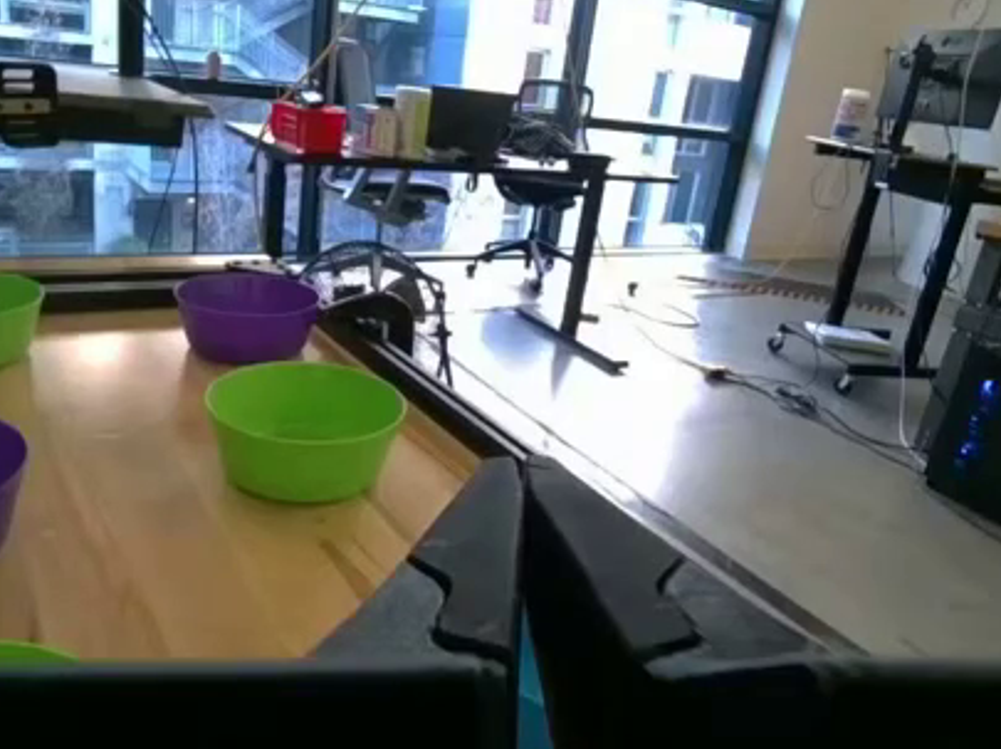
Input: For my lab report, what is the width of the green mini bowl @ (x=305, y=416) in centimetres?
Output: About 10.0 centimetres, judging by the image.
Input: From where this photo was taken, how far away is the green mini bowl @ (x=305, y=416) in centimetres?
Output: It's about 52.6 centimetres away.
